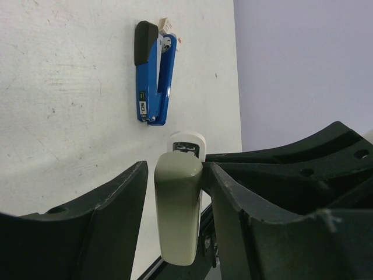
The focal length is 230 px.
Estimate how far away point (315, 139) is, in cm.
17.2
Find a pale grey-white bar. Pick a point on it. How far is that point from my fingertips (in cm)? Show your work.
Where the fingertips would meet: at (177, 168), depth ≈ 14.9 cm
Pale grey-white bar: at (178, 221), depth ≈ 15.0 cm
Ahead = object depth - fingertip depth = 15.0 - 14.9 = 0.1 cm
Right of the fingertips ≈ 0.0 cm
Down from the fingertips ≈ 3.5 cm
Straight-line distance = √(ahead² + right² + down²) = √(0.1² + 0.0² + 3.5²) = 3.5 cm
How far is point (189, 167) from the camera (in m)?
0.134
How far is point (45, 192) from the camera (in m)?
0.232
